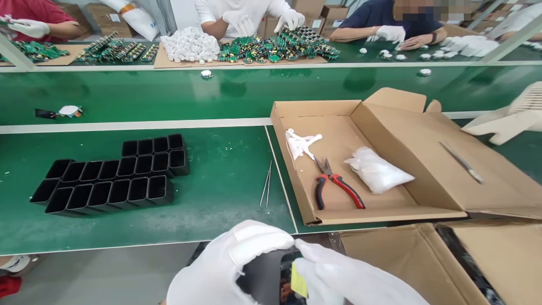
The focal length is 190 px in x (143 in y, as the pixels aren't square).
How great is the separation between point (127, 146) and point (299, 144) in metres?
0.399

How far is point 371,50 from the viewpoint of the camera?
1103mm

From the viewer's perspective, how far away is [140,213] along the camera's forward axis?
0.331m

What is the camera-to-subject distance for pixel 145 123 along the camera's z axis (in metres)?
0.481

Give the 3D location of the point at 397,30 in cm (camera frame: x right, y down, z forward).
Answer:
(58.8, -76.9, 96.6)

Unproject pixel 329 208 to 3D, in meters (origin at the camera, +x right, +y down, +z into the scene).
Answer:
(0.111, 0.145, 0.404)

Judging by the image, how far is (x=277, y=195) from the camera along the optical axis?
0.404 meters

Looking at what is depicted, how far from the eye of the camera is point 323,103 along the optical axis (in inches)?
25.09

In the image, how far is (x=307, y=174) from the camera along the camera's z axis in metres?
0.448

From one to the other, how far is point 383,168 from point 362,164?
36mm

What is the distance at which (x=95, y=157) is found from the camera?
0.330 meters

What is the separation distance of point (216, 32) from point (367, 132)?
0.869 m

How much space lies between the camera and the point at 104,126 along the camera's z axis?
1.413ft

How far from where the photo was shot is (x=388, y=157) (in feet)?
1.682

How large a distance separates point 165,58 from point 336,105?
2.449ft

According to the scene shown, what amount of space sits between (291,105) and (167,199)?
19.20 inches

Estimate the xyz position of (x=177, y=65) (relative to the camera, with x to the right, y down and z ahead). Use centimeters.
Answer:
(-38.5, -47.6, 69.1)

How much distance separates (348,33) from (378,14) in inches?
8.21
